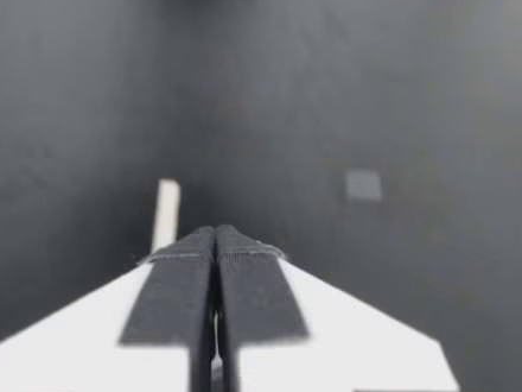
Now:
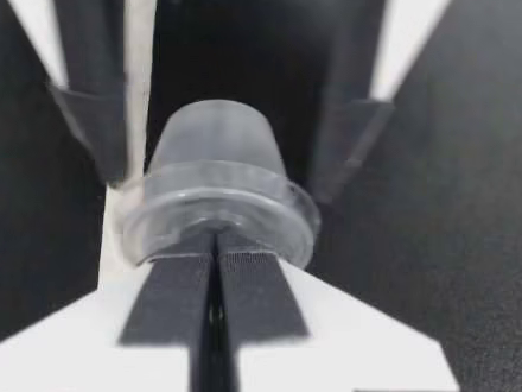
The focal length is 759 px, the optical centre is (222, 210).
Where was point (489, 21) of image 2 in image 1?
[358, 256]
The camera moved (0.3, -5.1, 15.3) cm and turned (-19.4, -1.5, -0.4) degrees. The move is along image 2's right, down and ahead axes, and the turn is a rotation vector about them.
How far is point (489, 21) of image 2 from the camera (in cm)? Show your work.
Match in image 1: (358, 256)
Lens distortion: small
Without the rotation = (358, 256) rotated by (19.4, 1.5, 0.4) degrees = (385, -6)
Shift in x = 385 - 489 = -104 px
Pixels from centre = 385 - 222 = 163 px
Depth = (focal length * move right - pixels from centre * move ahead) / shift = (759 * 0.3 - 163 * 15.3) / (-104) = (227.7 - 2493.9) / (-104) = -2266.2 / (-104) = 21.8 cm
